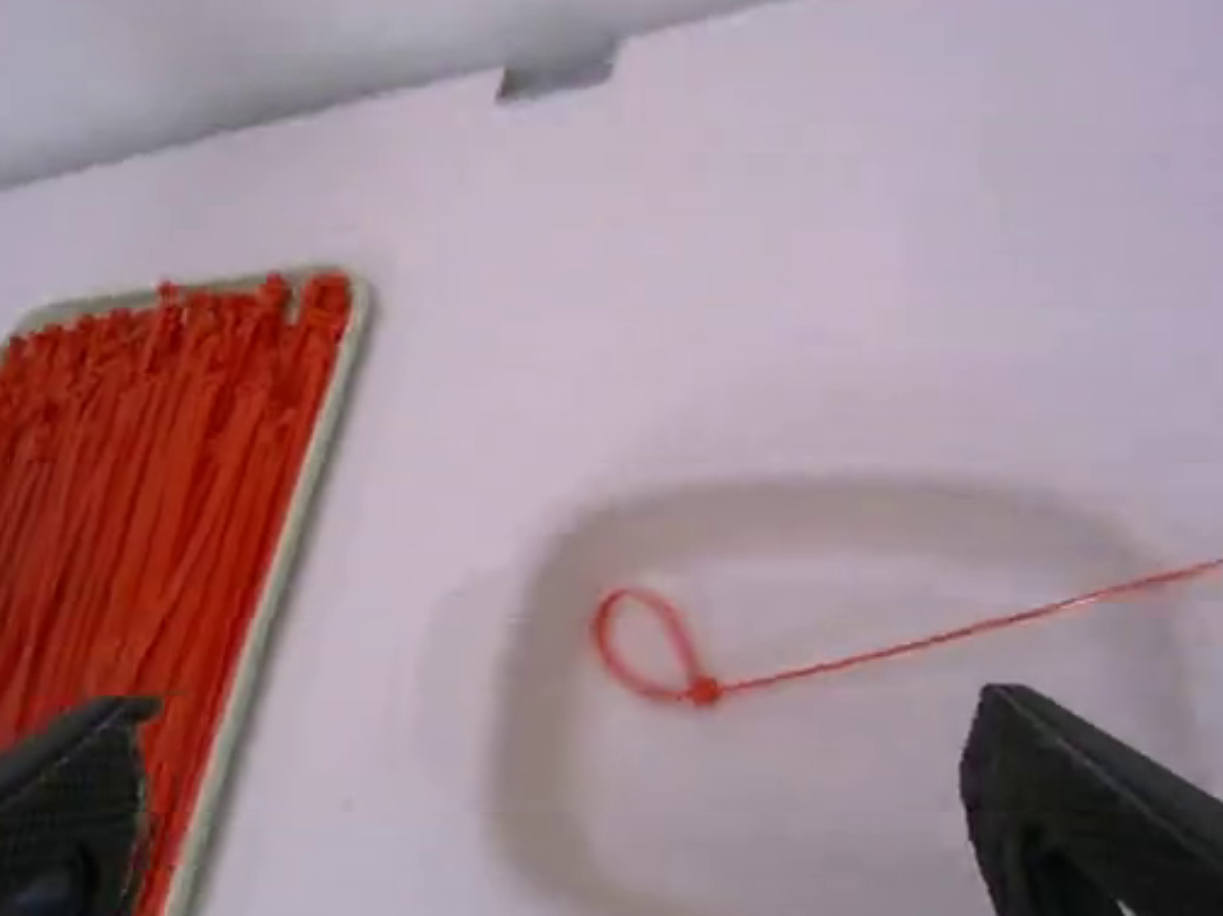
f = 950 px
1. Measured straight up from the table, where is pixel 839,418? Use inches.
0.0
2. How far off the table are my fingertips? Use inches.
8.3
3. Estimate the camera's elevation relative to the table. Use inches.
11.9
